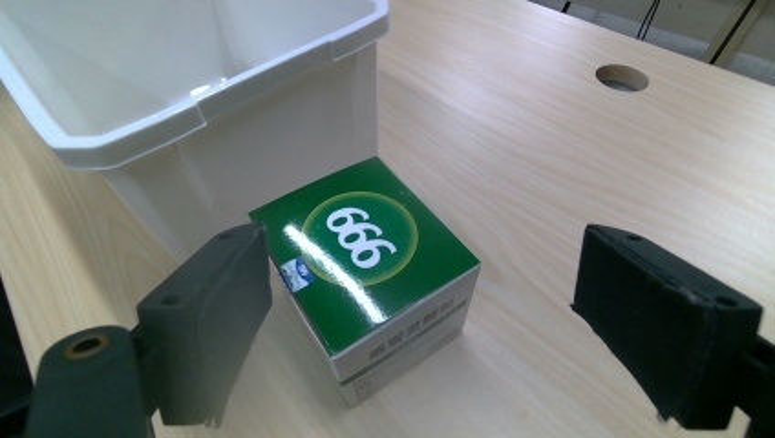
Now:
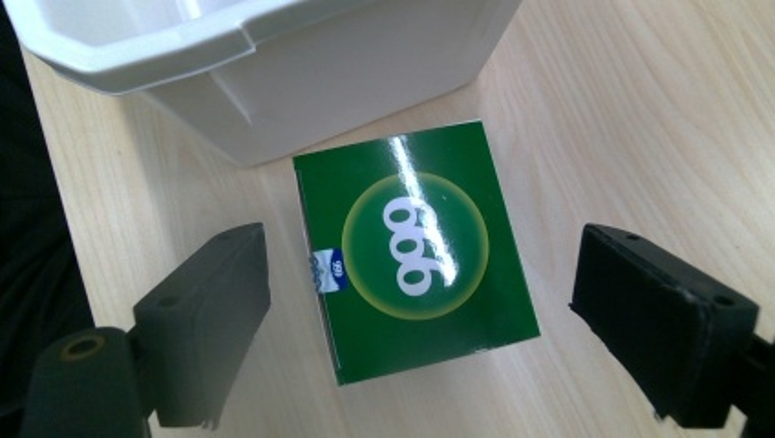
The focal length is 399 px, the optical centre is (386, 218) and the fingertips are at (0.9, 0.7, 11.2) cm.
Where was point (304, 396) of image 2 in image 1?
out of view
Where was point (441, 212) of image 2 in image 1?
[371, 211]
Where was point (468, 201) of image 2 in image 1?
[389, 199]
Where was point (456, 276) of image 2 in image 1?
[397, 246]
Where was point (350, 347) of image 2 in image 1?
[329, 323]
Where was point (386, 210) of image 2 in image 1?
[329, 221]
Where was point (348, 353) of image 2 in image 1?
[330, 328]
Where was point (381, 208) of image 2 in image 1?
[324, 221]
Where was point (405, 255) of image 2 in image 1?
[353, 244]
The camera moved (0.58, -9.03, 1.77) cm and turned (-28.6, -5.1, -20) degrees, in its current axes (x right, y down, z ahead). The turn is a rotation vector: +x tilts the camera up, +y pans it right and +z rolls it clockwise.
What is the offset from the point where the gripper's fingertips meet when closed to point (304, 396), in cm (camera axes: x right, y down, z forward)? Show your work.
Match in image 1: out of view, so can't triangulate
Estimated depth ≈ 20.8 cm
Right of the camera = (x - centre x) × depth / focal length = (304 - 386) × 20.8 / 399 = -4.3 cm
Down from the camera = (y - centre y) × depth / focal length = (396 - 218) × 20.8 / 399 = 9.3 cm
Offset = (right, down, depth) - fingertips = (-4.3, 9.3, 20.8) - (0.9, 0.7, 11.2) = (-5.2, 8.6, 9.6) cm
Would the fingertips close on that exact spot? no
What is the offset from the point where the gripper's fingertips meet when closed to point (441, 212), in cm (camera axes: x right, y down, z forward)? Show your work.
Match in image 1: (371, 211)
Lens distortion: small
Without the rotation = (371, 211) rotated by (28.6, 5.1, 20) degrees = (450, -3)
Shift in y = -3 - 212 = -215 px
Pixels from centre = -3 - 218 = -221 px
Depth = (focal length × move down - pixels from centre × move ahead) / shift = (399 × (-9.03) - (-221) × 1.77) / (-215) = (-3602.97 - (-391.17)) / (-215) = -3211.8 / (-215) = 14.9 cm
Right of the camera = (x - centre x) × depth / focal length = (441 - 386) × 14.9 / 399 = 2.1 cm
Down from the camera = (y - centre y) × depth / focal length = (212 - 218) × 14.9 / 399 = -0.2 cm
Offset = (right, down, depth) - fingertips = (2.1, -0.2, 14.9) - (0.9, 0.7, 11.2) = (1.2, -0.9, 3.7) cm
Would the fingertips close on that exact spot? no
